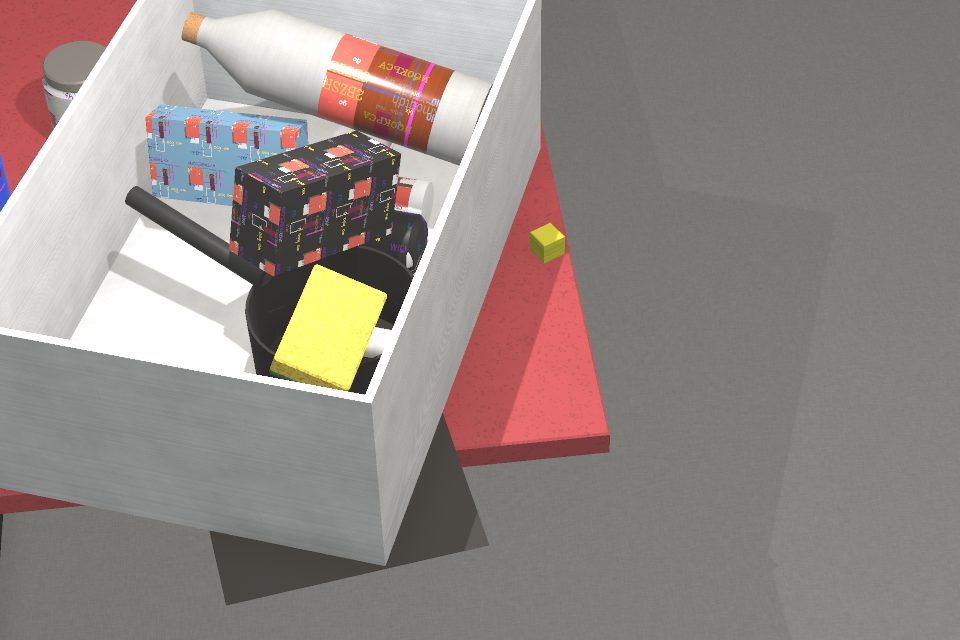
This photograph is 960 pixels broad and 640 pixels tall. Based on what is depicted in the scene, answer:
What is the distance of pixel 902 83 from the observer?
138.98 inches

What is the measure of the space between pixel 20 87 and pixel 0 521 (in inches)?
32.26

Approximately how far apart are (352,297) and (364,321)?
0.027 meters

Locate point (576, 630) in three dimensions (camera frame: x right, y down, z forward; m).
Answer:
(0.134, 0.431, 2.697)

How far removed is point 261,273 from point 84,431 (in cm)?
25.6

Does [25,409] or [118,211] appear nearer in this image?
[25,409]

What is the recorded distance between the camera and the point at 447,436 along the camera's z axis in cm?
187.2

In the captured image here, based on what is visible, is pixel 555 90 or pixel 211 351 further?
pixel 555 90

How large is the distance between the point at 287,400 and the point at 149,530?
1.266 m

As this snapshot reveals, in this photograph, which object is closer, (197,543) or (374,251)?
(374,251)

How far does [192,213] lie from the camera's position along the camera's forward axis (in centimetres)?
209.8

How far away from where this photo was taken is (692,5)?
3.707 metres

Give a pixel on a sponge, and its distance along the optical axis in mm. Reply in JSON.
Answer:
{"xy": [328, 331], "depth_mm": 1781}

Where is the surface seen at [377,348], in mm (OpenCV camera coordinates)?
(-101, 28, 1915)

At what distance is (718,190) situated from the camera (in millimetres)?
3334

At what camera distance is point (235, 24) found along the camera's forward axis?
192.3cm

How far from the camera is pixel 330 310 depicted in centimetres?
179.3

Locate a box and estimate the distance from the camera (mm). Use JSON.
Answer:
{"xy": [313, 202], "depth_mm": 1838}

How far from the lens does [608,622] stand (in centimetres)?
270.5
